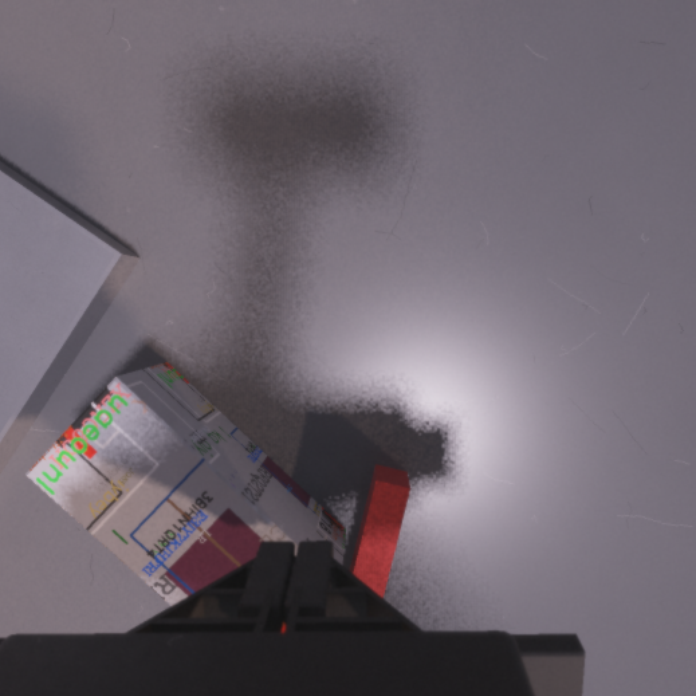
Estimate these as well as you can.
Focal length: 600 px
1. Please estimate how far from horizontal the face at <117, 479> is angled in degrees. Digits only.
0
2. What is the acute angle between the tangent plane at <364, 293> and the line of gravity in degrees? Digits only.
90
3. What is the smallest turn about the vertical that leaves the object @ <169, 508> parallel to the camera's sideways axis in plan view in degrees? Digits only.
44
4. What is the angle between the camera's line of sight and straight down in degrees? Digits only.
5
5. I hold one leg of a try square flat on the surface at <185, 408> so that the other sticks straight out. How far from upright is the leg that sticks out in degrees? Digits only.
90
